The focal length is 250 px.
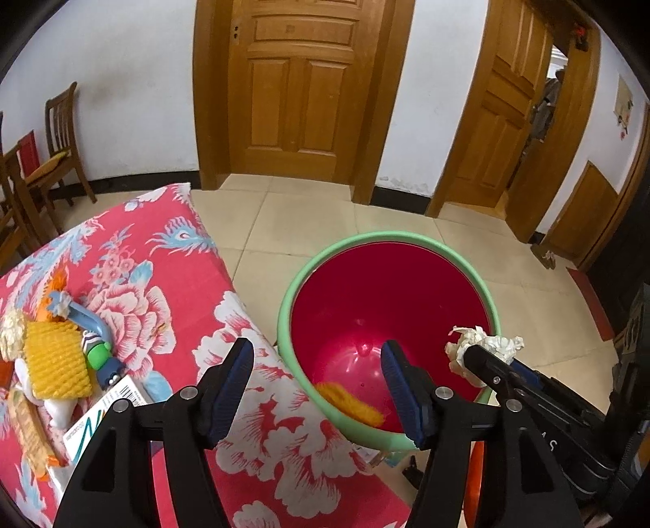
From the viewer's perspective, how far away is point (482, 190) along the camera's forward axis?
1.539 meters

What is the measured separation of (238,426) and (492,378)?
16.7 centimetres

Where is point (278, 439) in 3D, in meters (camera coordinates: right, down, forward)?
(-0.027, 0.103, 0.135)

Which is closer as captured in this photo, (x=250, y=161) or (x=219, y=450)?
(x=219, y=450)

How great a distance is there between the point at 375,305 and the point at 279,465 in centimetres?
30.1

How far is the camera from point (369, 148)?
1.113 metres

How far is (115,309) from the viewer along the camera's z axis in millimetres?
175

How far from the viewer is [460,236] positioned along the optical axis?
130.9cm

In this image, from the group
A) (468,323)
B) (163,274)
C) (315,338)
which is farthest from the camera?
(315,338)

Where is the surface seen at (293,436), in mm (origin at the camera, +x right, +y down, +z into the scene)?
(-17, 101, 138)

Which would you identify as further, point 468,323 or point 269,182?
point 269,182

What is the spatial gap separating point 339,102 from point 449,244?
98.6cm

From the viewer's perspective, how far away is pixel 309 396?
0.532 feet

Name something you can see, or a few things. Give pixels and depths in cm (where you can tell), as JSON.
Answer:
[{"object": "red floral cloth", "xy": [163, 251], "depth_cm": 23.0}, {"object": "white box", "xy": [102, 407]}, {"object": "blue toothbrush", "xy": [83, 315]}, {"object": "yellow foam net", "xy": [352, 402]}]

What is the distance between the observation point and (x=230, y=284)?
221mm

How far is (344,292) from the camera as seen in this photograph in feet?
1.153

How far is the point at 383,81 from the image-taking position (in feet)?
2.761

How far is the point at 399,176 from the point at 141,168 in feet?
5.118
